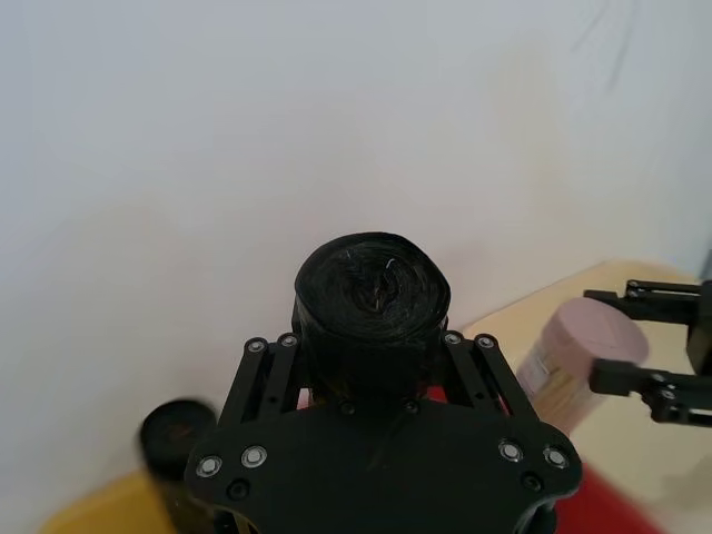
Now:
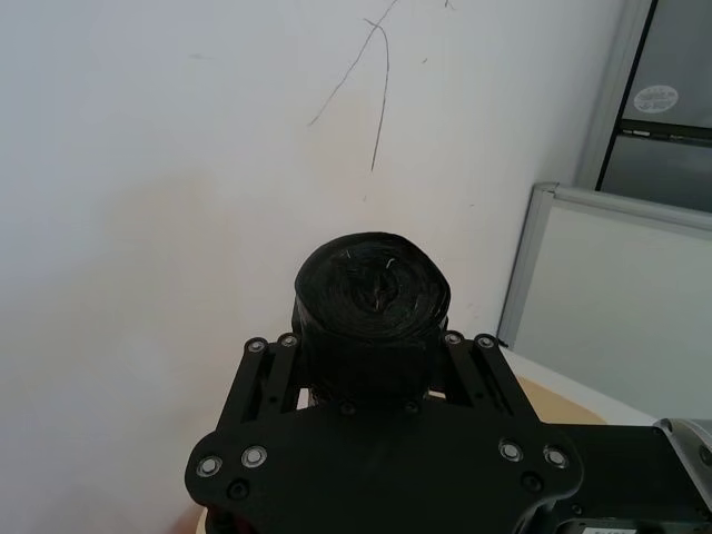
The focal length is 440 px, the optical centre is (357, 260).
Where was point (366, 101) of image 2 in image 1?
[605, 33]
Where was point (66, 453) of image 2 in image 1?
hidden
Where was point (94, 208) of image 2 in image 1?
[439, 101]
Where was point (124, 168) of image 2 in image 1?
[458, 76]
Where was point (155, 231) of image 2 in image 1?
[462, 122]
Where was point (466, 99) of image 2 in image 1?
[692, 30]
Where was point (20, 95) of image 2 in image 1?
[427, 28]
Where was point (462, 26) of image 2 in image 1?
out of view
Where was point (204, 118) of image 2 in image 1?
[503, 44]
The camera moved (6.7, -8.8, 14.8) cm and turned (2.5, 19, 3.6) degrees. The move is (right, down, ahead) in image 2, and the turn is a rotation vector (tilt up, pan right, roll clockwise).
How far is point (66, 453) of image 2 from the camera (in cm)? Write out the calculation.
Same point in image 1: hidden, so can't triangulate
Estimated depth ≈ 25.6 cm
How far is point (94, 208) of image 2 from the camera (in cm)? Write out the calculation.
Same point in image 1: (439, 101)
Lens distortion: small
Corrected for the turn = (439, 101) rotated by (-2.5, -19, -3.6) degrees = (282, 123)
Parallax in x = 282 − 94 = 188 px
Pixels from centre = 282 − 357 = -75 px
Depth = (focal length × move right − pixels from centre × move ahead) / parallax = (440 × 6.7 − (-75) × 14.8) / 188 = (2948 − (-1110)) / 188 = 4058 / 188 = 21.6 cm
